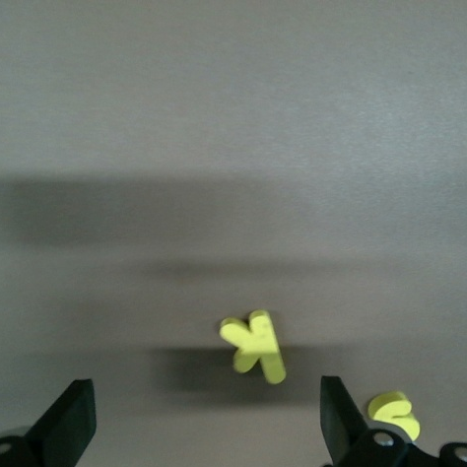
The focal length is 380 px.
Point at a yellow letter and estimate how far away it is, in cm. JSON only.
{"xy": [255, 340], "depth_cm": 17.0}
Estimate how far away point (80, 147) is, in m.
0.158
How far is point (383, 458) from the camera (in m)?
0.096
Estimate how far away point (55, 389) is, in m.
0.178
